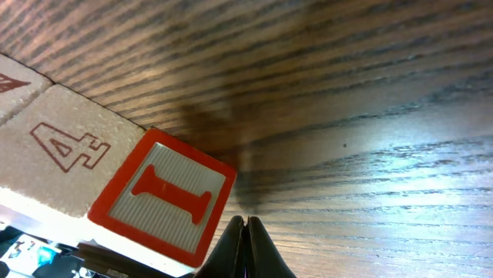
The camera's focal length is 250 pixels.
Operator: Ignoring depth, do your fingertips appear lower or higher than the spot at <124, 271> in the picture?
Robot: higher
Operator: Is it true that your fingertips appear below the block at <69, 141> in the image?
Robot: yes
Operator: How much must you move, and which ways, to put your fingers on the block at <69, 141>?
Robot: 4.6 centimeters left, then 4.3 centimeters up, then 1.3 centimeters back
